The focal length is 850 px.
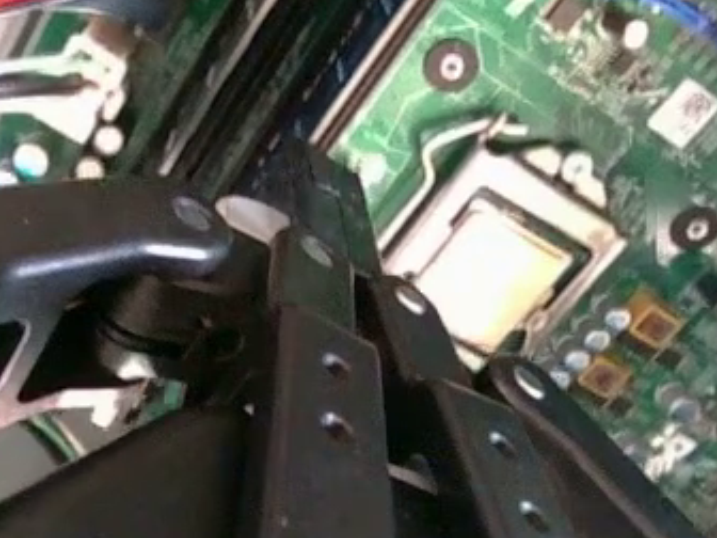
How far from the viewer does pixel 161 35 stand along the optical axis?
0.568ft

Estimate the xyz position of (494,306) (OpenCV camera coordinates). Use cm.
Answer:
(3.3, 0.9, 21.6)

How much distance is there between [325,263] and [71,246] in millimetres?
43

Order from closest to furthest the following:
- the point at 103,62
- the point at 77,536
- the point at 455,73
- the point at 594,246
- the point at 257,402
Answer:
the point at 77,536
the point at 257,402
the point at 103,62
the point at 455,73
the point at 594,246

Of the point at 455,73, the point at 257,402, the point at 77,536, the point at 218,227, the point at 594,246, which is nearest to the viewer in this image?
the point at 77,536

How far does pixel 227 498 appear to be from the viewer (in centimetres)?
7.9

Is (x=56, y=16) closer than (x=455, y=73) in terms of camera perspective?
Yes

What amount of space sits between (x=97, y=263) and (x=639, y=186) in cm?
14.9

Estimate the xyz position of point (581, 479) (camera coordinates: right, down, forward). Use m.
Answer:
(0.028, 0.027, 0.113)

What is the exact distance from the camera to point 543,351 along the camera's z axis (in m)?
0.226

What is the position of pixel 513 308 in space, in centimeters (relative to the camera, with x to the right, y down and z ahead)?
(3.8, 1.0, 21.7)

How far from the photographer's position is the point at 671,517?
111 mm

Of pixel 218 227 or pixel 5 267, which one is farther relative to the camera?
pixel 218 227

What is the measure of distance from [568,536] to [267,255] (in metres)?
0.057

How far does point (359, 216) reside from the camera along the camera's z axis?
0.153 meters

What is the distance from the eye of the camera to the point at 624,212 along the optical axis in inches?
8.37

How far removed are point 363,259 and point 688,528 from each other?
0.060m

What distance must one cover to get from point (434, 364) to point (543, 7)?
10.1cm

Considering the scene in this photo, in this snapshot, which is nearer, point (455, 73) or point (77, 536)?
point (77, 536)

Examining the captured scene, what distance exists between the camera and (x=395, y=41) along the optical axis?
180 millimetres

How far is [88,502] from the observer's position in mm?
70

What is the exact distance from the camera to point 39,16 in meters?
0.176

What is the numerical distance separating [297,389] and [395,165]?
0.390 feet
